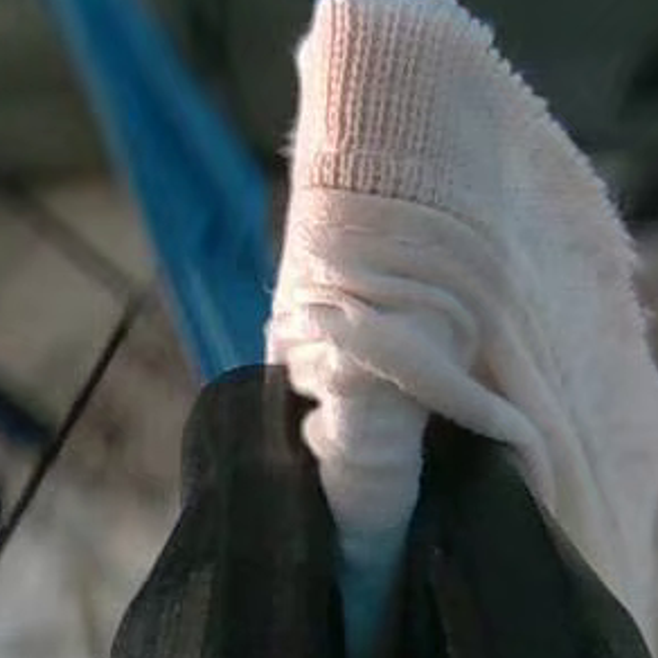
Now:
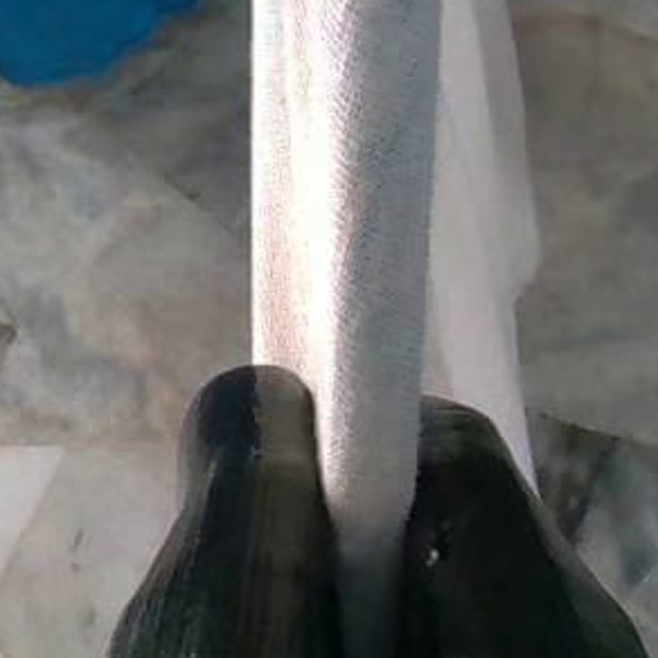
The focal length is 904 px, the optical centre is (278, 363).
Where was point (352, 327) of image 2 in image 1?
moved
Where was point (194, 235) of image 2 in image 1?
hidden
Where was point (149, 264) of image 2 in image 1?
hidden
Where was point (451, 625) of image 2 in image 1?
on the gripper
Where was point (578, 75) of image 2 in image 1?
out of view
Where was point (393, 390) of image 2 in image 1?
moved
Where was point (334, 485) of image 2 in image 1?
moved
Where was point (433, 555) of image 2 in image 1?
on the gripper
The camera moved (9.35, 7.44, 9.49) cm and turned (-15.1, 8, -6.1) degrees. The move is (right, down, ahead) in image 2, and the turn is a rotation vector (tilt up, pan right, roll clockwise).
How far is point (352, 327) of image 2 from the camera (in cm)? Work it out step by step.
Same point in image 1: it moved, so can't triangulate
Depth ≈ 6.5 cm
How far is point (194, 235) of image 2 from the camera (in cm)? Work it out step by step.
Same point in image 1: hidden, so can't triangulate
Depth ≈ 94.0 cm
